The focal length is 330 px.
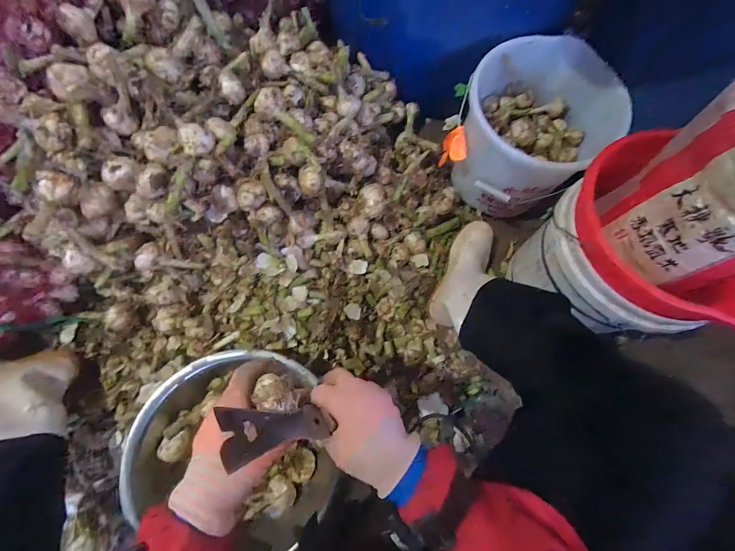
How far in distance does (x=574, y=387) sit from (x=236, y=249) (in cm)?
58.6

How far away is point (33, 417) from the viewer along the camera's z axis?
51.5 cm

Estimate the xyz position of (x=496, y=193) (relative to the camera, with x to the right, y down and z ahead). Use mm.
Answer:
(239, -152, 617)

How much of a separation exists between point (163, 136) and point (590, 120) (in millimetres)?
750

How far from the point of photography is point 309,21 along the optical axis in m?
0.73

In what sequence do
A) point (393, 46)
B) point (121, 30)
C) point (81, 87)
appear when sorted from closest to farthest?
1. point (81, 87)
2. point (121, 30)
3. point (393, 46)

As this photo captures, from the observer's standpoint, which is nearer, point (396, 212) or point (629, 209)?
point (629, 209)

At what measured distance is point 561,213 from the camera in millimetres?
522

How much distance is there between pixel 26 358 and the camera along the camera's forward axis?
0.62m

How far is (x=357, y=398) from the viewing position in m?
0.36

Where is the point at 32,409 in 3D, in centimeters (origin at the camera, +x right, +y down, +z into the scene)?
(-52.4, 20.9, 52.0)

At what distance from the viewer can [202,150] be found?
1.686 feet

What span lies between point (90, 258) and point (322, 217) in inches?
15.60

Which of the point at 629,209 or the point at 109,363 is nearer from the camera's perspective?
the point at 629,209

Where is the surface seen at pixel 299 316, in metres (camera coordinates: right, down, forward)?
(-0.124, 0.074, 0.604)

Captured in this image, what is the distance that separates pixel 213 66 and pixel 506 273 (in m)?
0.69

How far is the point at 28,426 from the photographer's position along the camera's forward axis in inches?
19.83

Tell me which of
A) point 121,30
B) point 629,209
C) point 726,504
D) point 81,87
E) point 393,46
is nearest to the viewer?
point 726,504

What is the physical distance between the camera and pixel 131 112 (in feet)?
1.86

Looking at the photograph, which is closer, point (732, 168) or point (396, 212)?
point (732, 168)

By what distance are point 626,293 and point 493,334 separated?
0.18 metres

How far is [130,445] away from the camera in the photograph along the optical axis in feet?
1.62

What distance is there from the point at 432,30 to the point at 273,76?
14.78 inches
